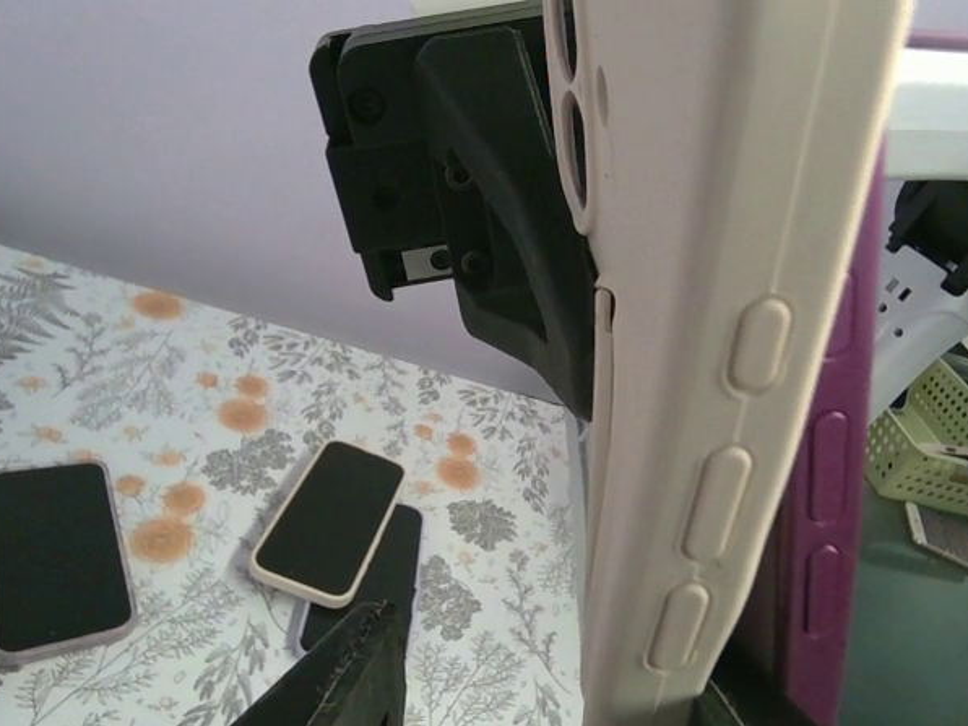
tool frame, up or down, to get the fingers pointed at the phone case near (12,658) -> It's down in the gripper's frame.
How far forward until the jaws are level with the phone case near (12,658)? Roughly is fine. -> About 22 centimeters along the axis.
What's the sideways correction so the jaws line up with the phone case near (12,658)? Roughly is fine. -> It comes to 29 centimeters left.
